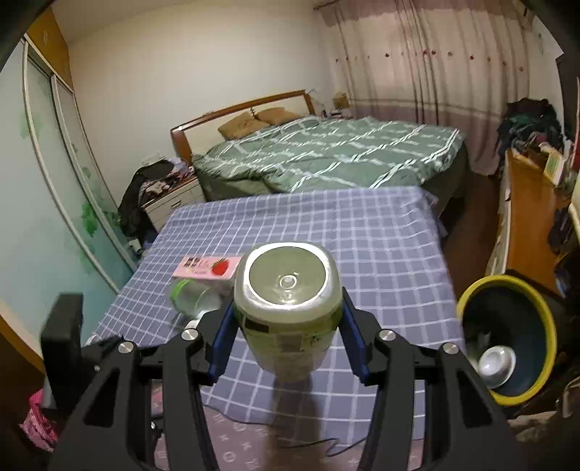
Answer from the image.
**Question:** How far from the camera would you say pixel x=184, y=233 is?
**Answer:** 2 feet.

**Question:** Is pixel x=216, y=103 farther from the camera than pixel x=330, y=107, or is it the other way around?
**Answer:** Pixel x=330, y=107.

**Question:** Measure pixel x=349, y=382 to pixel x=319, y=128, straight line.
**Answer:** 8 feet.

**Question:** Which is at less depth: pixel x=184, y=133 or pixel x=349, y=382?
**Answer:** Pixel x=349, y=382.

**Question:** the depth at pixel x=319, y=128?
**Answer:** 7 feet.

